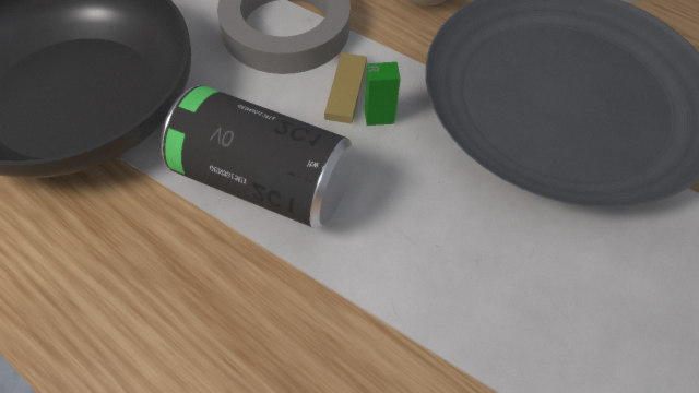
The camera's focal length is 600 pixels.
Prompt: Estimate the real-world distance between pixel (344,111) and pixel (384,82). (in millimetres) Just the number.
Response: 51

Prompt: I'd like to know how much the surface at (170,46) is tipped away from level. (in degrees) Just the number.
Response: 42

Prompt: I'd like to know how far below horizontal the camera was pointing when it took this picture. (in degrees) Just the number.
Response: 57

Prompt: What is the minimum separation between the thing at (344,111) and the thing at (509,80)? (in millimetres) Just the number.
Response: 53

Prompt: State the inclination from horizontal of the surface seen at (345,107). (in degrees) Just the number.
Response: 0

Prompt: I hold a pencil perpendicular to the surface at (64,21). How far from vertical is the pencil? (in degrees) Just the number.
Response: 34

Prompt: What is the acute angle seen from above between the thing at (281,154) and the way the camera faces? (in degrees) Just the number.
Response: 68

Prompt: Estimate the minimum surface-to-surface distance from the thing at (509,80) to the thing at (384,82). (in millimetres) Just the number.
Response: 26

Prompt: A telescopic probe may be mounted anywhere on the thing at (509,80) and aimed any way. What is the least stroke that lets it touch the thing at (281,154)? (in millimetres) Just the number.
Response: 76

